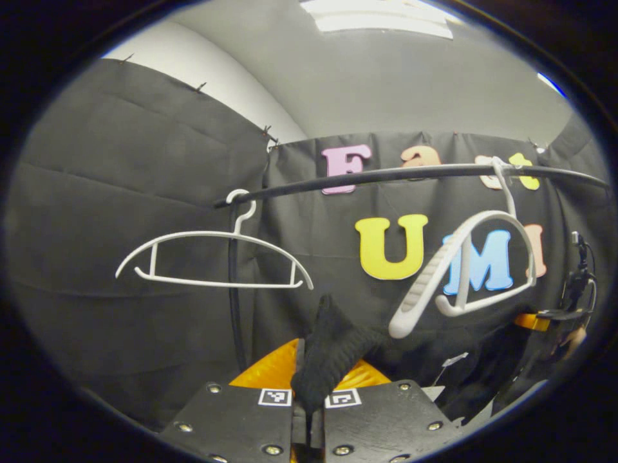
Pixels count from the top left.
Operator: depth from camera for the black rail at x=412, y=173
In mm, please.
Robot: Maybe 234 millimetres.
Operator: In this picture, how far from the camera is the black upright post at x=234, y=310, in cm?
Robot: Close to 35.7 centimetres.
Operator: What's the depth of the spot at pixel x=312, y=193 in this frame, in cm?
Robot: Estimated at 105.5 centimetres.
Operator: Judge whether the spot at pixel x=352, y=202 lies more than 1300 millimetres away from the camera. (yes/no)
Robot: No.
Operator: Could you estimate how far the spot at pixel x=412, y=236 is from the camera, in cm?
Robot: Its depth is about 80.4 centimetres.
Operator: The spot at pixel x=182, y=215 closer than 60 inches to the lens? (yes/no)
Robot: Yes.
